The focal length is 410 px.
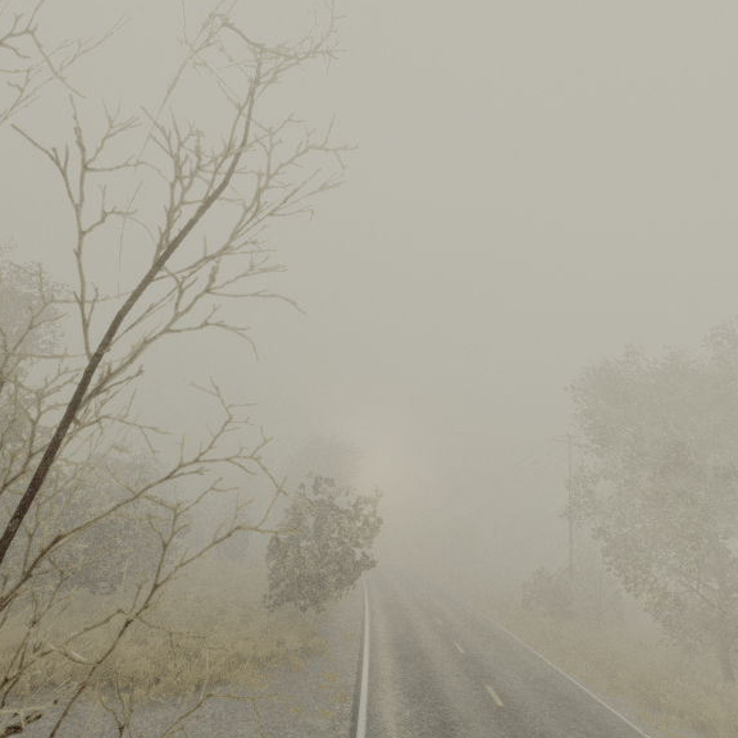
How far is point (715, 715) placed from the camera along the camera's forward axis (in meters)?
11.8

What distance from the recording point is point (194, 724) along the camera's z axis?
8.93 metres

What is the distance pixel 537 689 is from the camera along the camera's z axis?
1270 centimetres

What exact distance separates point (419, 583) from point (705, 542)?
87.3ft

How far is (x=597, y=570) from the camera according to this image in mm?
26545

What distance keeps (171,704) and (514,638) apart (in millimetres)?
16048

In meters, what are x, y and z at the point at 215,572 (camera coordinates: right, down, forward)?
(-9.99, 13.32, 27.73)

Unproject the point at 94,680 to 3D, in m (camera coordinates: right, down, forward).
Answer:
(-6.73, 7.66, 10.57)

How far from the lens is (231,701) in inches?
399

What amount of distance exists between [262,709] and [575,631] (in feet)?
64.2

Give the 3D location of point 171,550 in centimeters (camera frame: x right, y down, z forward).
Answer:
(-1144, 1051, 2456)

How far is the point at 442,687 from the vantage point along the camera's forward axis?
39.0 ft

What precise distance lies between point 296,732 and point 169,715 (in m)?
2.88

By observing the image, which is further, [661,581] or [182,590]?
[182,590]

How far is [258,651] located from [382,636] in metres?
6.25

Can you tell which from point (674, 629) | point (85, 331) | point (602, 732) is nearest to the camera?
point (85, 331)

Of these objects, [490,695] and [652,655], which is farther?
[652,655]

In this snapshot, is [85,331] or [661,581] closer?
[85,331]

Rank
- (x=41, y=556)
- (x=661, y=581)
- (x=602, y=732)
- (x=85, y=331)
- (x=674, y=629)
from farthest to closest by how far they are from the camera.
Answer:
(x=674, y=629) → (x=661, y=581) → (x=602, y=732) → (x=85, y=331) → (x=41, y=556)

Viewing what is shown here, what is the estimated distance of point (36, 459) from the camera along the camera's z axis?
16333mm

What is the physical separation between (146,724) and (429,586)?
102 feet
